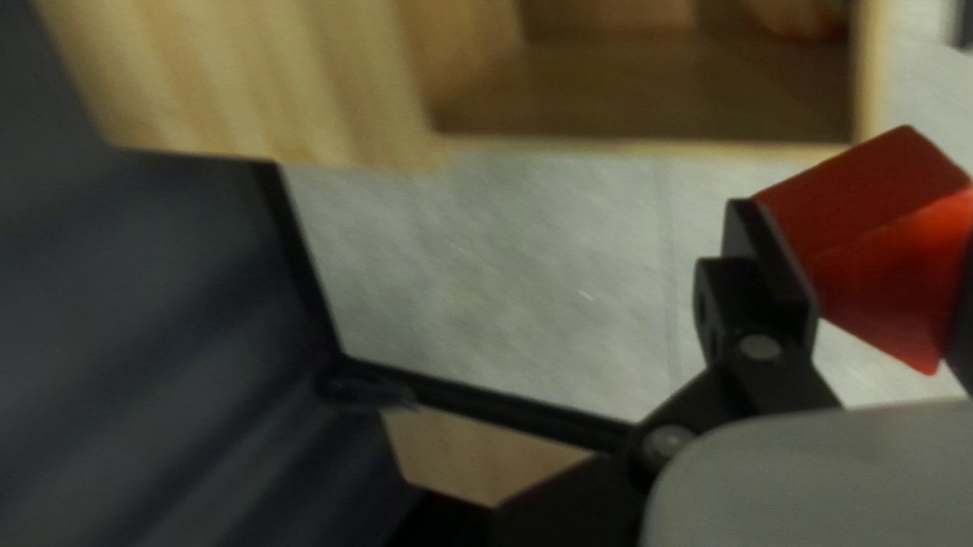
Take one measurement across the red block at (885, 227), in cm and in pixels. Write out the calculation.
Real span ≈ 4.3 cm
Opposite edges: (842, 154), (948, 336)
Apparent span = sqrt((948 - 842)^2 + (336 - 154)^2) = 211 px
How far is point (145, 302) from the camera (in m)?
0.630
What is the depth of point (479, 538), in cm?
94.9
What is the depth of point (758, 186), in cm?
42.4
